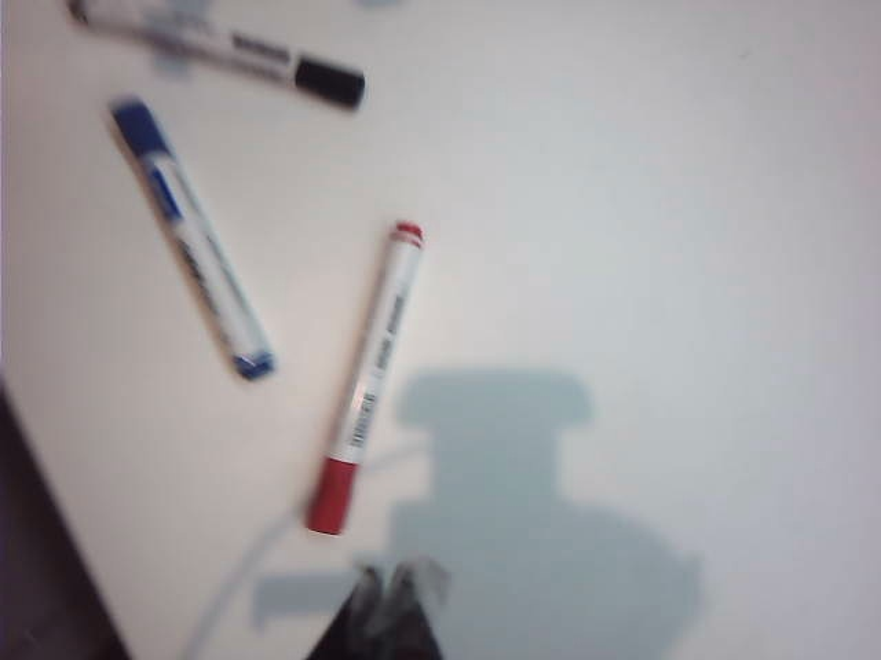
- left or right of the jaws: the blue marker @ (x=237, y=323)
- Left.
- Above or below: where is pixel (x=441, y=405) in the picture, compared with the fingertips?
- Above.
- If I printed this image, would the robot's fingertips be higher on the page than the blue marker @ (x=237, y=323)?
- No.
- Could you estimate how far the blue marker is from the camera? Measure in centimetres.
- Roughly 28.1 cm.
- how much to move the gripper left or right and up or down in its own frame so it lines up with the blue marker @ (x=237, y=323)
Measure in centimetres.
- 8.9 cm left, then 6.3 cm down.
